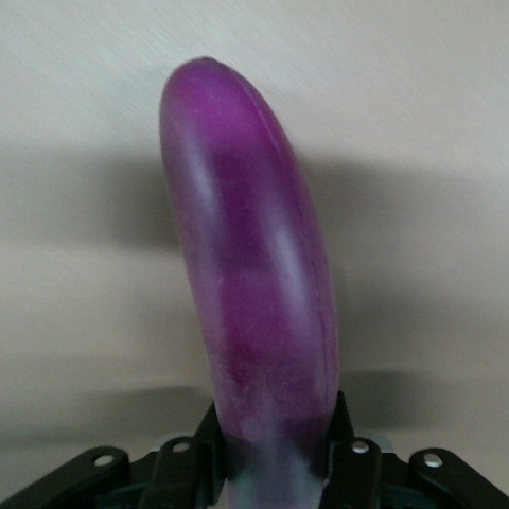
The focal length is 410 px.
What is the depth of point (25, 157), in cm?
12.3
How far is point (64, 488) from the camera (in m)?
0.097
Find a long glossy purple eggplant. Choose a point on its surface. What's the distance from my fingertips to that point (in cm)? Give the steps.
Where the fingertips would meet: at (279, 414), depth ~ 16.4 cm
Long glossy purple eggplant: at (249, 232), depth ~ 10.0 cm
Forward = object depth - fingertip depth = 10.0 - 16.4 = -6.4 cm
Right of the fingertips ~ -0.3 cm
Down from the fingertips ~ -6.9 cm
Distance = sqrt(forward**2 + right**2 + down**2) = sqrt((-6.4)**2 + (-0.3)**2 + (-6.9)**2) = 9.4 cm
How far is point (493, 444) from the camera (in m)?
0.185
